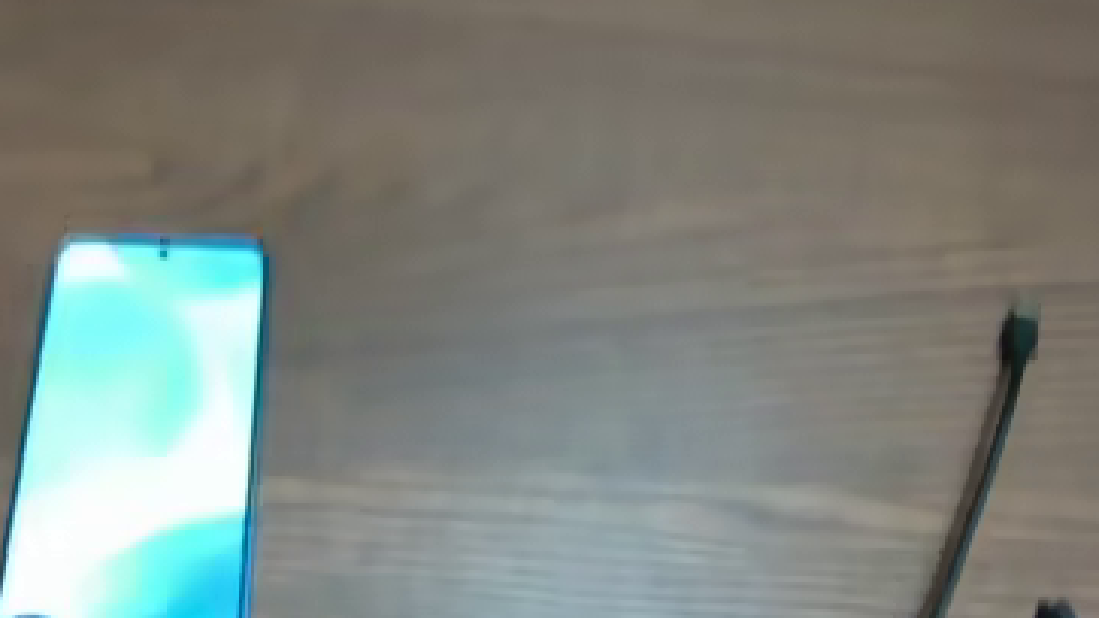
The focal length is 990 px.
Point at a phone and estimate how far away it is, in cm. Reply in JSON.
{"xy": [125, 546], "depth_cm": 31.6}
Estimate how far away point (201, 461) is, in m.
0.330
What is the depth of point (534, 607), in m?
0.336
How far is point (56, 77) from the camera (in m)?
0.392
